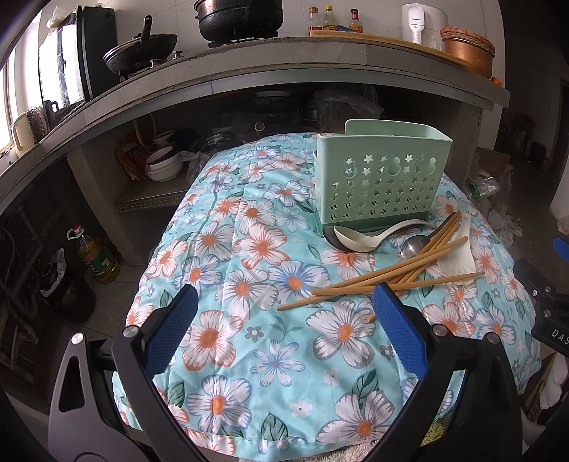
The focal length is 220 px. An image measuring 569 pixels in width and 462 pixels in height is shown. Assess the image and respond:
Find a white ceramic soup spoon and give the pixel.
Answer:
[359, 240]

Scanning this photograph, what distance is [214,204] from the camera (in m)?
0.358

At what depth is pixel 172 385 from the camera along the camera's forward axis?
15.1cm

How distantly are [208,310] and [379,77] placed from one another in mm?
614

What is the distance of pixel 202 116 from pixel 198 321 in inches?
41.36

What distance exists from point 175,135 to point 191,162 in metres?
0.382

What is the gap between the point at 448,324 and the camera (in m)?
0.172

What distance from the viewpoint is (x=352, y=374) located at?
0.154 metres

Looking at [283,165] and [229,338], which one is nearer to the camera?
[229,338]

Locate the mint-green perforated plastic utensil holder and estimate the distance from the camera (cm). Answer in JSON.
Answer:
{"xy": [381, 185], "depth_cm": 25.2}

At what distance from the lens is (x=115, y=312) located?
71.0 cm

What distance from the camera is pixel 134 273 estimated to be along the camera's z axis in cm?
88.3

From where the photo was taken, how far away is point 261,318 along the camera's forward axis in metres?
0.206

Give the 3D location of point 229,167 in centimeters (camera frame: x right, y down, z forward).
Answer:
(-12.4, -12.9, 46.1)

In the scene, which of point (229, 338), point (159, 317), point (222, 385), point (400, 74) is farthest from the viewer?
point (400, 74)

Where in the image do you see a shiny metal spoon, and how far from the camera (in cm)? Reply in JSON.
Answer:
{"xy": [414, 245], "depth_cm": 26.3}

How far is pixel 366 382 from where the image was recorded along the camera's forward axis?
5.74 inches

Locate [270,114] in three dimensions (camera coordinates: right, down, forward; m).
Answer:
(-0.066, -0.466, 0.825)

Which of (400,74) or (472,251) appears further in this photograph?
(400,74)

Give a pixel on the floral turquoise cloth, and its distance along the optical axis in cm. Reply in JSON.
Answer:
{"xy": [228, 249], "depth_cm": 28.1}

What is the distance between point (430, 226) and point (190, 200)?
0.429 metres
